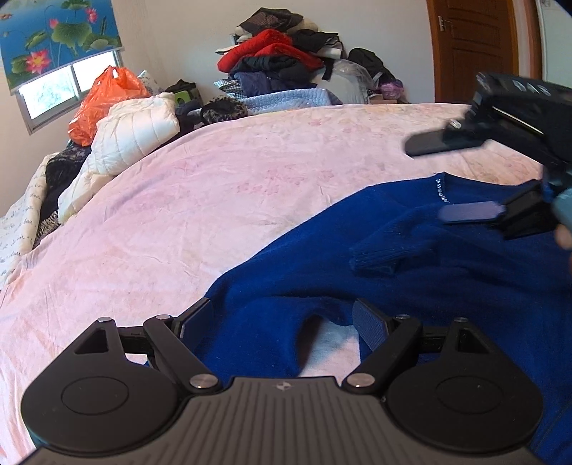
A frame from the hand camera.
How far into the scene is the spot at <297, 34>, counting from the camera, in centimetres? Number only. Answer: 150.8
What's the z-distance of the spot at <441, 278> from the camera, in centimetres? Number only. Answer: 17.8
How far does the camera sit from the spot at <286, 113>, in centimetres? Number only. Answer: 67.3
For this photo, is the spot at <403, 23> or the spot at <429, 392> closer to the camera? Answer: spot at <429, 392>
